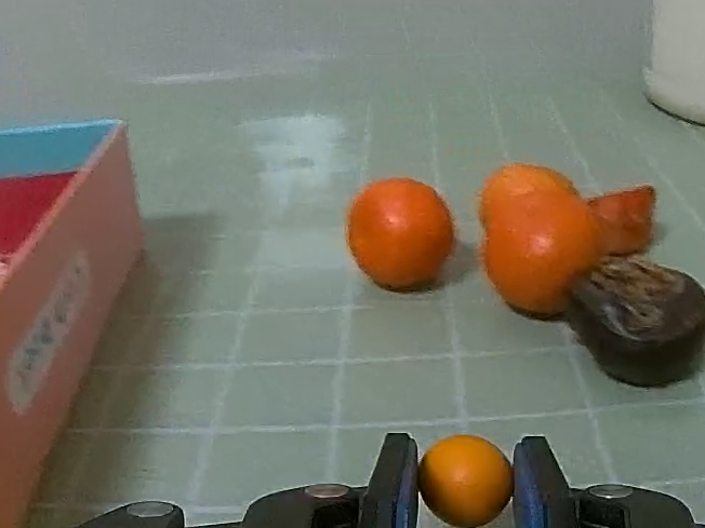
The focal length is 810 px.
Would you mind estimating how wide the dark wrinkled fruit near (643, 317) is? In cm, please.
4.4 centimeters.
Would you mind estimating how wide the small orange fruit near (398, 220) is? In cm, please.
3.8 centimeters.
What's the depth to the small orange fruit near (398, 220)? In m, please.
0.281 meters.
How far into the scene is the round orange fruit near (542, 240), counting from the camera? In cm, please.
26.3 centimeters.
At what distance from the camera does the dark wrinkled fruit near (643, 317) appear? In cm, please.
23.3 centimeters.
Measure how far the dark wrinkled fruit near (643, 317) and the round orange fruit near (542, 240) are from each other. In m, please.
0.047 meters.
